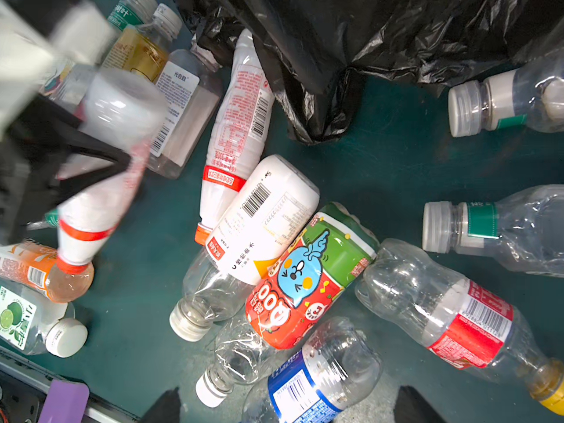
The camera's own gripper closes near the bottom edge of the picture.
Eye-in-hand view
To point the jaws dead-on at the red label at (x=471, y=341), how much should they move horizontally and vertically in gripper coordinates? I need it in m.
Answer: It's 0.134m to the right and 0.061m down.
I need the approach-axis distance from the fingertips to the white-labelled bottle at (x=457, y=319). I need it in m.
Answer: Roughly 0.096m.
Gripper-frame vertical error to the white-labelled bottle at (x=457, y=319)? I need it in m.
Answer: It's 0.051m down in the gripper's frame.
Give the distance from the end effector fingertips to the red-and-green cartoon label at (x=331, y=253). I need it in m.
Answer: The red-and-green cartoon label at (x=331, y=253) is 0.153m away.
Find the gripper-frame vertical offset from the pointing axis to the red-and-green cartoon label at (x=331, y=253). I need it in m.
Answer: Shift 0.028m down.
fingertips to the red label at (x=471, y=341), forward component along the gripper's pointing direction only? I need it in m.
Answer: That'd be 0.087m.
